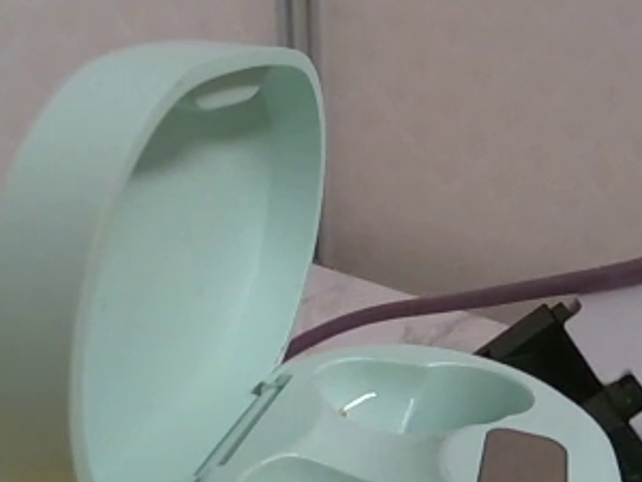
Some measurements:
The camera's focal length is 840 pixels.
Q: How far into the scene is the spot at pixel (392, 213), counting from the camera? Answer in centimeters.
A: 96.0 cm
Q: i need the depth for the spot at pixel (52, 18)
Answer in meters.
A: 0.688 m
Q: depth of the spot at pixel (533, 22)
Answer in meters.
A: 0.787 m
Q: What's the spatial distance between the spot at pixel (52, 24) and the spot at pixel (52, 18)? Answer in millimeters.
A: 5 mm
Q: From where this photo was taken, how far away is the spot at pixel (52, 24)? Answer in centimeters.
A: 69.0 cm
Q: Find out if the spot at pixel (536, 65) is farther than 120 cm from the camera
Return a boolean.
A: false
